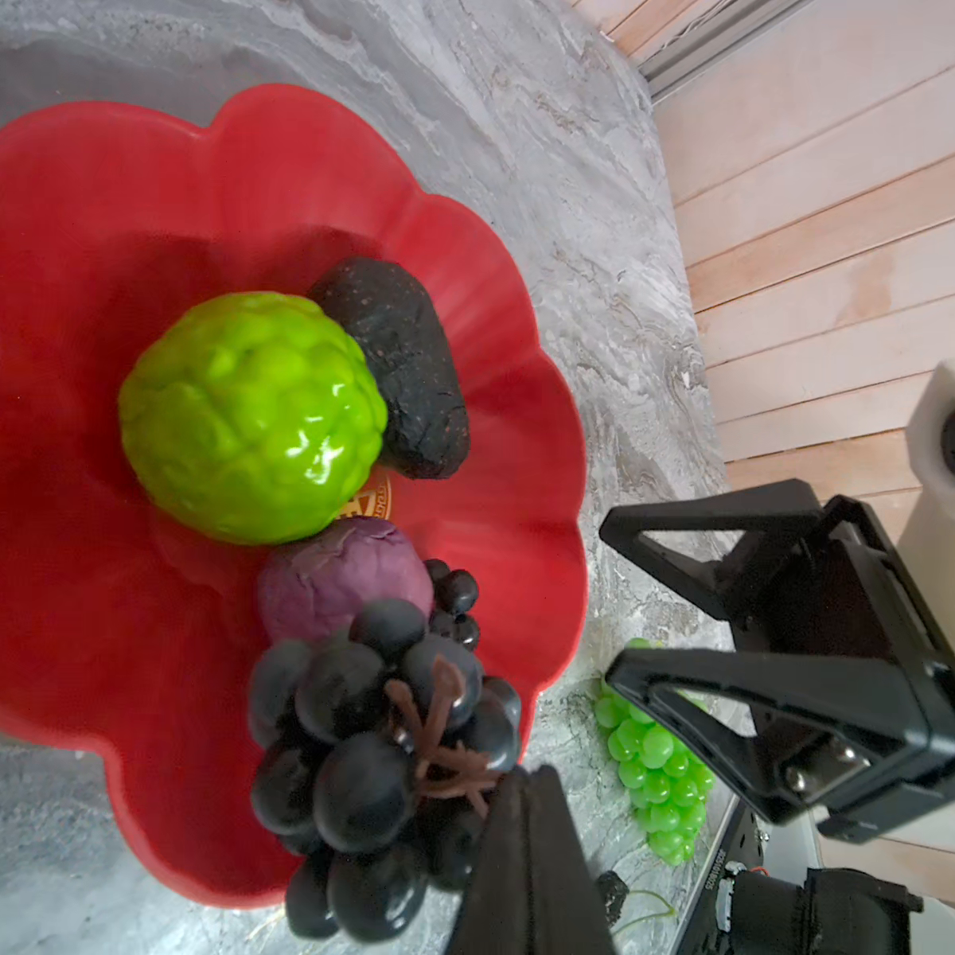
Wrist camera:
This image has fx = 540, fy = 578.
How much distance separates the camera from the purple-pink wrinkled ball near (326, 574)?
17.5 cm.

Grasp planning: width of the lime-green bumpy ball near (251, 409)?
6.9 cm.

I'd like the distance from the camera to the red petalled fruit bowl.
13.8 cm.

